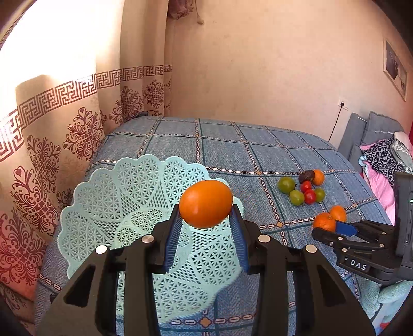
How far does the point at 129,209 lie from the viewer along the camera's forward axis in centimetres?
21.2

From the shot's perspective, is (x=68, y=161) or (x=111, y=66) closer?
(x=68, y=161)

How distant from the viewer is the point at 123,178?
21.5 centimetres

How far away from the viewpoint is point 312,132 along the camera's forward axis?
1158 millimetres

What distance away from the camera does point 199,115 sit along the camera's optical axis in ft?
3.671

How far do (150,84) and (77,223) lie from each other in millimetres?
682

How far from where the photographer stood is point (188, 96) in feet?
3.399

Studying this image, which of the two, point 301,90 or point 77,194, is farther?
point 301,90

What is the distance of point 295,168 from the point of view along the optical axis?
1.149ft

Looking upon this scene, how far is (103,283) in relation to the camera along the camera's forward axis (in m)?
0.044

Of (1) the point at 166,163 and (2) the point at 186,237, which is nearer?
(2) the point at 186,237

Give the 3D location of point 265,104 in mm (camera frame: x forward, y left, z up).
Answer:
(1054, -453, 482)

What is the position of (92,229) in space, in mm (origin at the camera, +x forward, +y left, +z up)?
(156, 144, -77)

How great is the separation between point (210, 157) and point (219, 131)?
0.497 feet

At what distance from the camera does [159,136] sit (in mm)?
387

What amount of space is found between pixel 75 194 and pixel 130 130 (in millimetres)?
289

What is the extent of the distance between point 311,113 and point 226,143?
3.765 ft
